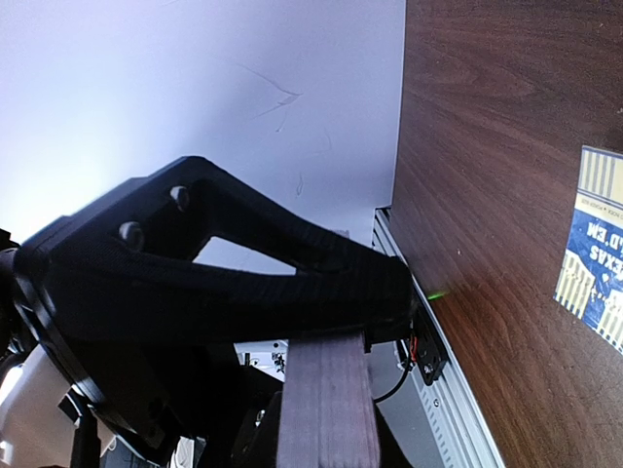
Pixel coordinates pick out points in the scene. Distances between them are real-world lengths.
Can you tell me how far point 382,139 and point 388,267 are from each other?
470mm

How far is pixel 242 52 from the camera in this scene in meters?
0.417

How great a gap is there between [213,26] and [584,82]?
443 millimetres

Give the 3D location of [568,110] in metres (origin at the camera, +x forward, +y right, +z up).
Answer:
(0.151, 0.153, 0.074)

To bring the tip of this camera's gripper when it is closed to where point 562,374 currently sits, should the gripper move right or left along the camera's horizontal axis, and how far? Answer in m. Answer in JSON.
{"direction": "right", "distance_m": 0.164}

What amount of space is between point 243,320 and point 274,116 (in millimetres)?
464

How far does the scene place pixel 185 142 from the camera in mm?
491

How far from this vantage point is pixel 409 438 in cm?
45.2

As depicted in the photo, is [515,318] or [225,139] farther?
[225,139]

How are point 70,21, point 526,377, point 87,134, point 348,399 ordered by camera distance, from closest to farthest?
point 348,399, point 526,377, point 70,21, point 87,134

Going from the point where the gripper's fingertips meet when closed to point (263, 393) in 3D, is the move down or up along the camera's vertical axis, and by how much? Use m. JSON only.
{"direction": "down", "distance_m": 0.021}

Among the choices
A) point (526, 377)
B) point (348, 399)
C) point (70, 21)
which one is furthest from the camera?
point (70, 21)

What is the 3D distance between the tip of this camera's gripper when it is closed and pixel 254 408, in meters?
0.056

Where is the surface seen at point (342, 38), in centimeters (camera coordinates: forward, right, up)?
(41.0, 3.6, 27.1)

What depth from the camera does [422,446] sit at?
0.393 meters

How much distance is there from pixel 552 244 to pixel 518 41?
0.478 feet

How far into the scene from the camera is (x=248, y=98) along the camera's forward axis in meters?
0.461

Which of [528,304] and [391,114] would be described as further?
[391,114]

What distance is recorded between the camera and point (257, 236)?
0.089 meters

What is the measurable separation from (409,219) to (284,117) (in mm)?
239

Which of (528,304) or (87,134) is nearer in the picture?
(528,304)

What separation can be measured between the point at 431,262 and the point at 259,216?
1.102ft

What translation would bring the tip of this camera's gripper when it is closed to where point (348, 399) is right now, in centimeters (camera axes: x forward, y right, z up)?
(-3.1, 0.5, 2.0)

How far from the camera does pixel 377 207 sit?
1.955ft

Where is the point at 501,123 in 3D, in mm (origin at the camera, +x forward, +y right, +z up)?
(223, 146, 85)

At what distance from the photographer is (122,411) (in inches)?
2.98

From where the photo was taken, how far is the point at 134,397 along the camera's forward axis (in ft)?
0.268
